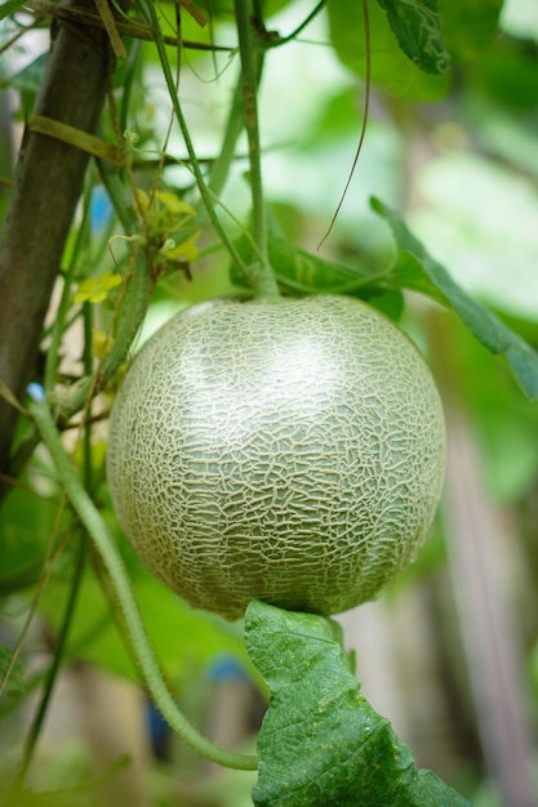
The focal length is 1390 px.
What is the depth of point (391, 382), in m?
0.603
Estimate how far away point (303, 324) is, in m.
0.603
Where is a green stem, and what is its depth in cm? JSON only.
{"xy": [128, 597], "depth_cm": 60.4}
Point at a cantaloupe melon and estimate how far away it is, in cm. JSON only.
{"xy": [276, 453], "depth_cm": 57.7}
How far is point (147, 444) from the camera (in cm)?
60.1
